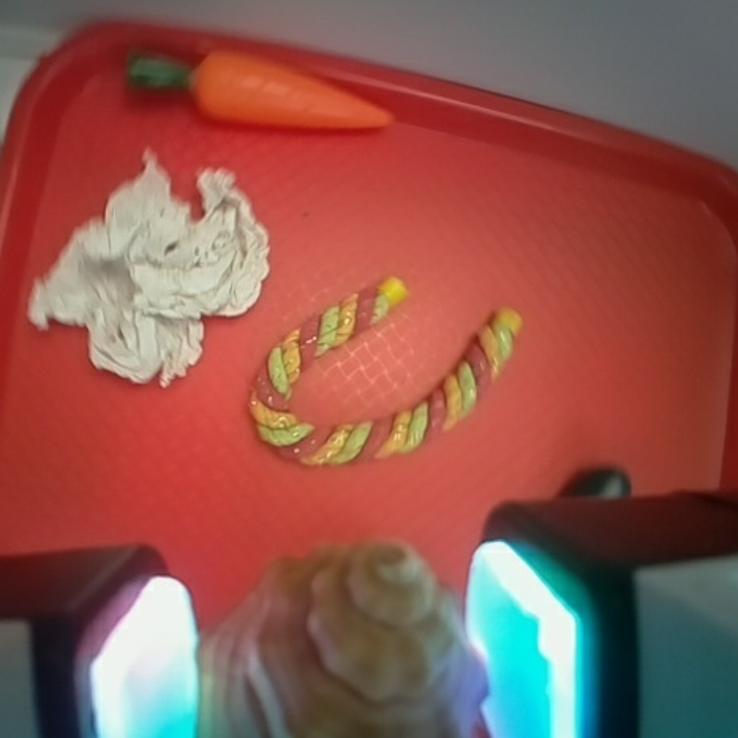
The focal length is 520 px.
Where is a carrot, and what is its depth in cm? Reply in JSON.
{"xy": [267, 87], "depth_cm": 23.0}
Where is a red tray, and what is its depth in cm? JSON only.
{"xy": [610, 255], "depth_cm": 26.2}
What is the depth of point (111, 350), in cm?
22.0
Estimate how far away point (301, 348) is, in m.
0.23
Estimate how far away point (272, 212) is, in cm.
24.4
